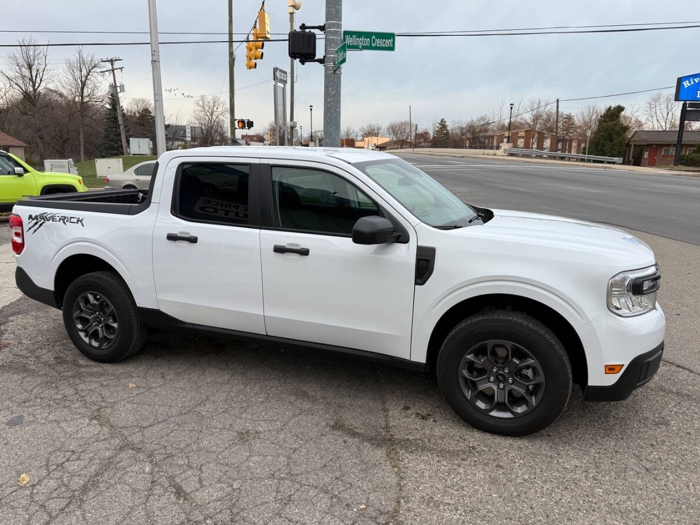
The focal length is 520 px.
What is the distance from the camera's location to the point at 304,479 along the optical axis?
2877 millimetres

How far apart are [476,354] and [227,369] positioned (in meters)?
2.15

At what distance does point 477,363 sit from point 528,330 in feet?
1.29

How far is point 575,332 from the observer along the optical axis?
10.5 ft

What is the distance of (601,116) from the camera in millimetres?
63640

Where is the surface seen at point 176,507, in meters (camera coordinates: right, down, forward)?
(-0.90, 1.26, 2.64)

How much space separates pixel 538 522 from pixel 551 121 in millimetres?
85495

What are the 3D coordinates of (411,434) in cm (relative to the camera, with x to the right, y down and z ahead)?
(40, 112, 335)

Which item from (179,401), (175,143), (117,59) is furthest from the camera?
(175,143)

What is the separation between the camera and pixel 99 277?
4.27m

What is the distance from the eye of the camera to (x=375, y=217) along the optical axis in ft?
10.7

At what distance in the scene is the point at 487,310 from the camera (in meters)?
3.35

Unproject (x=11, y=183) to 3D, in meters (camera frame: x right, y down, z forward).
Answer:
(-8.10, -1.90, 12.25)

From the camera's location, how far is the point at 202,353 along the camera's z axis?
470 cm

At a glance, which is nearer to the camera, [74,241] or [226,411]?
[226,411]

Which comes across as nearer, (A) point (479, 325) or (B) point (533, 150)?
(A) point (479, 325)

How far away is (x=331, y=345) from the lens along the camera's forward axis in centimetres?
372

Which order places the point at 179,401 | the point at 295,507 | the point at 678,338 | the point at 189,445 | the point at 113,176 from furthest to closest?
the point at 113,176 → the point at 678,338 → the point at 179,401 → the point at 189,445 → the point at 295,507

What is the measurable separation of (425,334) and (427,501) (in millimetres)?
1046

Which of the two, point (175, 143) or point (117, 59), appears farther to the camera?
point (175, 143)

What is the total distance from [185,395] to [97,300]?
4.04 feet

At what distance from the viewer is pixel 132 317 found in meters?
4.25

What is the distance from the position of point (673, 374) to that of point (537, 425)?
6.09ft
